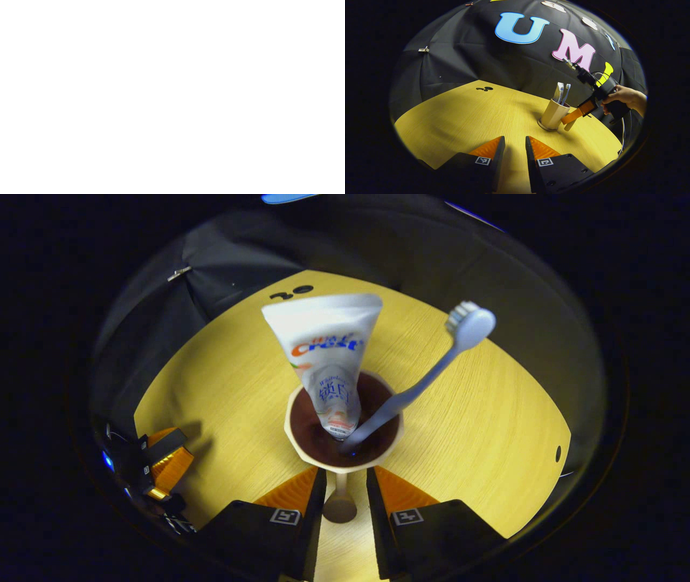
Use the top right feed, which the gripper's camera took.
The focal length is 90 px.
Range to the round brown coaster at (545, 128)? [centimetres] Roughly 26.4 centimetres.
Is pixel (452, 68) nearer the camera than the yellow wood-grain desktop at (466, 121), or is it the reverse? The yellow wood-grain desktop at (466, 121).
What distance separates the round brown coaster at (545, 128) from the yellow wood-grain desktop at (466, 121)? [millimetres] Roughly 243 millimetres.
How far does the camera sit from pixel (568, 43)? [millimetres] Roughly 393 millimetres.
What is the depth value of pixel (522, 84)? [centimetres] Roughly 59.3 centimetres.
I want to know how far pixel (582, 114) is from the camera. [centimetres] Roughly 19.3 centimetres.
